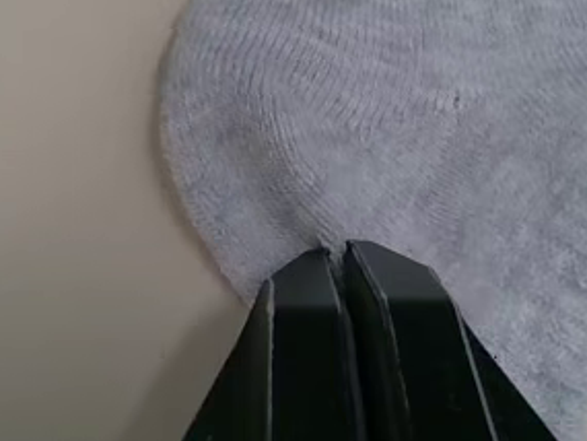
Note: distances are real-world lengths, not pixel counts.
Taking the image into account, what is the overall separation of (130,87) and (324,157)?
0.030 metres

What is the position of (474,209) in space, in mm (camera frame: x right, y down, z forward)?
(25, -2, 109)

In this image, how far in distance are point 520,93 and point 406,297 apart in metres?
0.053

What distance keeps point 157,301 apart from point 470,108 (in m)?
0.051

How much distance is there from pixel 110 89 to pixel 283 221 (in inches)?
1.30

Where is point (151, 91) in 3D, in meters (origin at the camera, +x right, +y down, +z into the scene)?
(-0.020, -0.018, 0.113)

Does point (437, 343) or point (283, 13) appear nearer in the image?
point (437, 343)

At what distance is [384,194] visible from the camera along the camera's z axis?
10.6 cm

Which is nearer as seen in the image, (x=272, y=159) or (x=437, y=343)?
(x=437, y=343)

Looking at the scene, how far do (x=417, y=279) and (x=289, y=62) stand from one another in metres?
0.041

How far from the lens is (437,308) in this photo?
0.248ft

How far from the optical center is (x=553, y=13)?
124 millimetres

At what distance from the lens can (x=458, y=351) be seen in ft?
0.233

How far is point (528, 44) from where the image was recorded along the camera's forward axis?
121 millimetres

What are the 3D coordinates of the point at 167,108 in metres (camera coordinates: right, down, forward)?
(-0.016, -0.015, 0.106)

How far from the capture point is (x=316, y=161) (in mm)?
103

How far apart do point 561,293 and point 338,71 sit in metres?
0.042

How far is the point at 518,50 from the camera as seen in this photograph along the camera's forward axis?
120mm

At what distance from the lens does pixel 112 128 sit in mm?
110

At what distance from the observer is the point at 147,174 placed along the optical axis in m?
0.109
